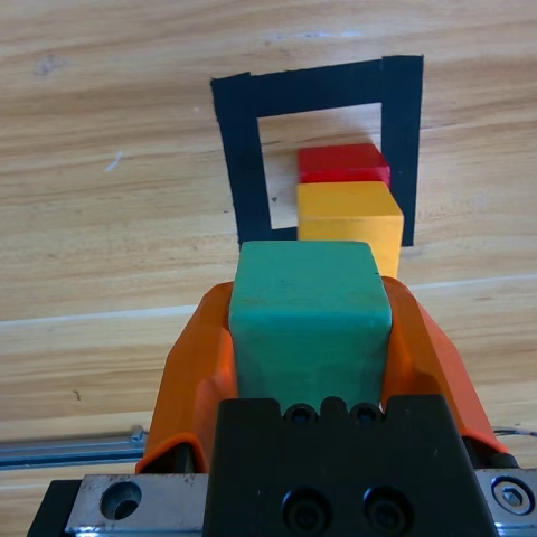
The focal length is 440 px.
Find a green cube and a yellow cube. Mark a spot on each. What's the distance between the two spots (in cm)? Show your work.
Green cube: pixel (308, 319), depth ≈ 11.0 cm
Yellow cube: pixel (350, 224), depth ≈ 16.6 cm
Gap across the image ≈ 3.6 cm
Depth gap = 16.6 − 11.0 = 5.6 cm
Straight-line distance = √(gap across the image² + depth gap²) = √(3.6² + 5.6²) = 6.7 cm
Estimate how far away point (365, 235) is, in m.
0.168
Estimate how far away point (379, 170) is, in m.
0.195
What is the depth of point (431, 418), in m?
0.075
